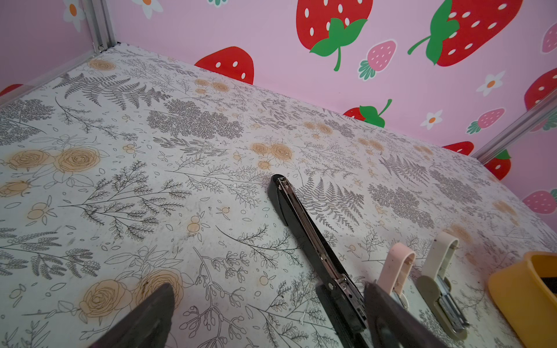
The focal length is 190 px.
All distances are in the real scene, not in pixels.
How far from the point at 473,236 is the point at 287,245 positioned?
389 millimetres

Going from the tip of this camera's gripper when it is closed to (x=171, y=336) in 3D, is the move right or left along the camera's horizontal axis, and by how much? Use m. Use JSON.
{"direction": "left", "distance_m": 0.079}

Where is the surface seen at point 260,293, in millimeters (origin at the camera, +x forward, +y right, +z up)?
(195, -11, -104)

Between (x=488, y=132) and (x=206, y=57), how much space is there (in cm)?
92.1

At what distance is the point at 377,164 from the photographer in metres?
0.437

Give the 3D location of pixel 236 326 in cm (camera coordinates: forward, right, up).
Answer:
(17.3, -3.0, -12.0)

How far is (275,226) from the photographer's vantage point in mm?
252

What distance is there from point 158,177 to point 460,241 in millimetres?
504

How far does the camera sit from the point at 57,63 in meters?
0.373

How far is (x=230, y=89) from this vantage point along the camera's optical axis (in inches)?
17.91

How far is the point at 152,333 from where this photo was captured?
0.252ft

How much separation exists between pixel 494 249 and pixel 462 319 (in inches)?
9.62

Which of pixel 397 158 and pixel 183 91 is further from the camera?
pixel 397 158

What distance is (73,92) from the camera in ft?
0.971

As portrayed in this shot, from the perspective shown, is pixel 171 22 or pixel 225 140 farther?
pixel 171 22

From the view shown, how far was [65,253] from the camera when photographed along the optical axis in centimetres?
17.0

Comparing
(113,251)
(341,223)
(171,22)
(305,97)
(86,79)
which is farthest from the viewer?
(305,97)

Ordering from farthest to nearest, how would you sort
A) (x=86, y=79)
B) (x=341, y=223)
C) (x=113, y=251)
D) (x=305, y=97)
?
(x=305, y=97) → (x=86, y=79) → (x=341, y=223) → (x=113, y=251)

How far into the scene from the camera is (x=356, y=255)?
0.260m

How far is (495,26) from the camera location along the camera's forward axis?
465mm

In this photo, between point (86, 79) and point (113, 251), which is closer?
point (113, 251)

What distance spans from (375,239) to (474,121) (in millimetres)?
659

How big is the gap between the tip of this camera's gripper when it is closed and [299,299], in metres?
0.129

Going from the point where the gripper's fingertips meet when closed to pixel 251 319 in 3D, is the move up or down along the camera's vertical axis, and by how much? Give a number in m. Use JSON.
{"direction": "down", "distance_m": 0.067}

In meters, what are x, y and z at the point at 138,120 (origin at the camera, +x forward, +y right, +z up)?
(0.301, -0.203, 0.089)

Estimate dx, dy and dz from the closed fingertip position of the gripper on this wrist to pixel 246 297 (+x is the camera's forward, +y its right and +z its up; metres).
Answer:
(0.095, -0.023, -0.054)

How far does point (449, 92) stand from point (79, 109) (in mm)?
857
